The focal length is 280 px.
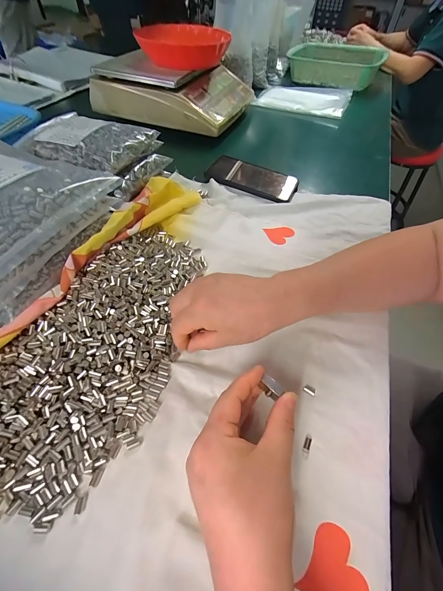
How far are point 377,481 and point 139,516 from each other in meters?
0.191

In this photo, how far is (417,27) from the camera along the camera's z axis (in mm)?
964

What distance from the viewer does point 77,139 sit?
0.382 metres

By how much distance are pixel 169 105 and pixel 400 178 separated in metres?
1.288

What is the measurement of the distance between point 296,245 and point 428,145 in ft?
3.909

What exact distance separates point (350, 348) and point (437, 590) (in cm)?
25.6

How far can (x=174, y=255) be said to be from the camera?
0.381 m

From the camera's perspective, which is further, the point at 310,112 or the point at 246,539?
the point at 310,112

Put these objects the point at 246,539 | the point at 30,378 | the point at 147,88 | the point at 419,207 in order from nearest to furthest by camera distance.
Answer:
1. the point at 246,539
2. the point at 30,378
3. the point at 147,88
4. the point at 419,207

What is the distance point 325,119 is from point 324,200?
1.276ft

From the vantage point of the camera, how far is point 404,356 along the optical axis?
0.499 metres

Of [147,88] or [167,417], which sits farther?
[147,88]

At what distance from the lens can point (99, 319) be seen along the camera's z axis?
0.303m

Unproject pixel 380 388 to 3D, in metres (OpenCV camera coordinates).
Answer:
(0.159, 0.091, 0.280)

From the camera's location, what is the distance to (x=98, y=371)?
27.8cm

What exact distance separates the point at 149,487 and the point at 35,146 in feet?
1.451

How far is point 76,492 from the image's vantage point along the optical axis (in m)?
0.237

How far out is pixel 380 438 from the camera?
25.7 centimetres

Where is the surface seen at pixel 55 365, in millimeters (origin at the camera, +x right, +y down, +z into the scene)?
(-153, 63, 273)

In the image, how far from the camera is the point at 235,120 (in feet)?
2.080

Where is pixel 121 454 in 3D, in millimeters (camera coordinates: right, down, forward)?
(-83, 131, 251)

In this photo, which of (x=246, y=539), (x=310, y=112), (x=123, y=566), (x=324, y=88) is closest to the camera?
(x=246, y=539)

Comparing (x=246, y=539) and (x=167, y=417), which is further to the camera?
(x=167, y=417)
